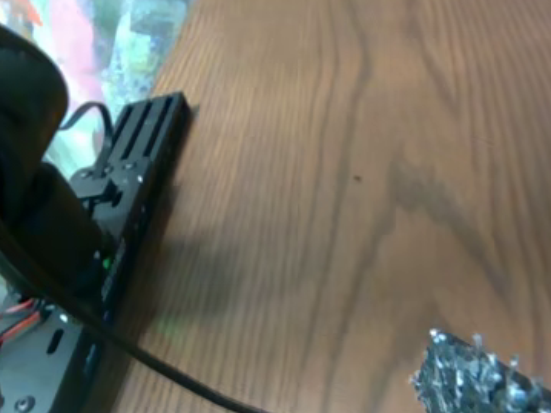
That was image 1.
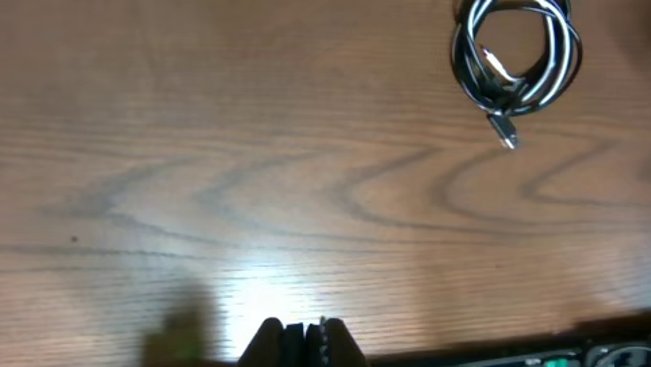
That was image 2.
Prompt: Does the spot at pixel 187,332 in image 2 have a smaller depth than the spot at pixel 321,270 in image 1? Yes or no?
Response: No.

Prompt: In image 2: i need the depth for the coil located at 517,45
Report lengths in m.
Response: Around 0.412 meters.

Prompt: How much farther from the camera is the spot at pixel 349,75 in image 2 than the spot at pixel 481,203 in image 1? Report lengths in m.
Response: 0.095 meters.

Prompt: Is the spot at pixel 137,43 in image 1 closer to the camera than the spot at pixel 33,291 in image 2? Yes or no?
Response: No.

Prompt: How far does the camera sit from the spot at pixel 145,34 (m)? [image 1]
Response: Around 0.797 meters.

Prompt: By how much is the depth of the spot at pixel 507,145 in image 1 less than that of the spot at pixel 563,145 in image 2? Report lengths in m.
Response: 0.132 meters.

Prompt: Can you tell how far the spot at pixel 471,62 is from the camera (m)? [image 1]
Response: Around 0.379 meters.

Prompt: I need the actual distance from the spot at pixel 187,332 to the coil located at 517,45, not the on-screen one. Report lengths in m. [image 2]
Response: Around 0.396 meters.

